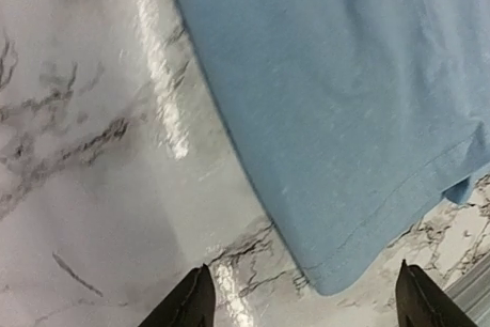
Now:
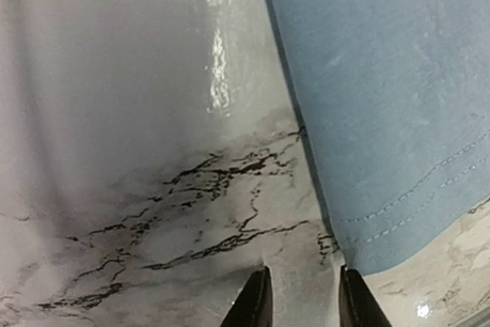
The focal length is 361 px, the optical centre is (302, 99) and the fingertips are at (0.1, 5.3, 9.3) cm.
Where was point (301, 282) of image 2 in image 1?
[288, 307]
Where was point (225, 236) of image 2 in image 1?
[241, 289]
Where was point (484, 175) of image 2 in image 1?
[392, 223]
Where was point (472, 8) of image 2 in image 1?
[362, 130]
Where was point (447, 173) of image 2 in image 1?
[366, 229]
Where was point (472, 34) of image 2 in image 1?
[363, 146]
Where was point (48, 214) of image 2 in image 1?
[139, 298]
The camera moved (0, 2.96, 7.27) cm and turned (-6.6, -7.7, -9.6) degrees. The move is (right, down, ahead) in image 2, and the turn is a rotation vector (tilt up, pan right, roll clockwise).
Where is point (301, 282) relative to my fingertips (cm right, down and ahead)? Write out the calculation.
Match in image 1: (288, 307)
Lens distortion: too large to triangulate
Depth by eye ≈ 10.3 cm
Right of the camera ≈ 0.0 cm
Down from the camera ≈ 5.7 cm
From the fingertips = (right, down, depth) - fingertips = (0.0, 5.7, 10.3) - (0.1, 5.3, 9.3) = (-0.1, 0.4, 1.0) cm
Would the fingertips close on that exact spot? maybe
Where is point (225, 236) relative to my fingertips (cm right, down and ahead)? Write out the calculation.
Match in image 1: (241, 289)
Lens distortion: too large to triangulate
Depth by eye ≈ 9.2 cm
Right of the camera ≈ -2.1 cm
Down from the camera ≈ 3.7 cm
From the fingertips = (right, down, depth) - fingertips = (-2.1, 3.7, 9.2) - (0.1, 5.3, 9.3) = (-2.2, -1.6, -0.1) cm
Would the fingertips close on that exact spot? maybe
